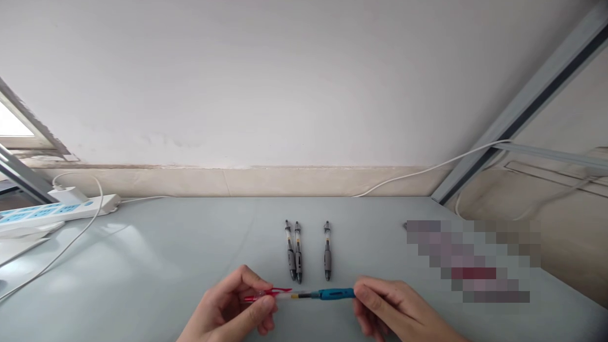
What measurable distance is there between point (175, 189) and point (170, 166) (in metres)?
0.097

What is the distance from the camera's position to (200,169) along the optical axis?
1.267 feet

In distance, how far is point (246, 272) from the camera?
0.178 meters

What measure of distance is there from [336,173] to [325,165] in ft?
0.136

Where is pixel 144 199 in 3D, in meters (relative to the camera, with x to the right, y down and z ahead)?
(-0.462, 0.110, 0.392)

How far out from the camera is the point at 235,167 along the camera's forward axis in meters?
0.404

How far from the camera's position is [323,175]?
44.1 cm

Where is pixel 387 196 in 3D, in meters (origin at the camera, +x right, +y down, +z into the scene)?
(0.264, 0.112, 0.534)

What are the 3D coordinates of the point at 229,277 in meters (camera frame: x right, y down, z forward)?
(-0.089, 0.168, 0.173)

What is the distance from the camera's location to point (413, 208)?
46.6 cm

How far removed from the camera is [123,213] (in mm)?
395

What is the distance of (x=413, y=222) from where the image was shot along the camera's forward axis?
0.373m

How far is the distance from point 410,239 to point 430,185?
25.0cm

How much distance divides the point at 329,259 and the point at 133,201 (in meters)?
0.548

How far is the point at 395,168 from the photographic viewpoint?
46.3 centimetres

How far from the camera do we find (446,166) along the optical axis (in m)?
0.482
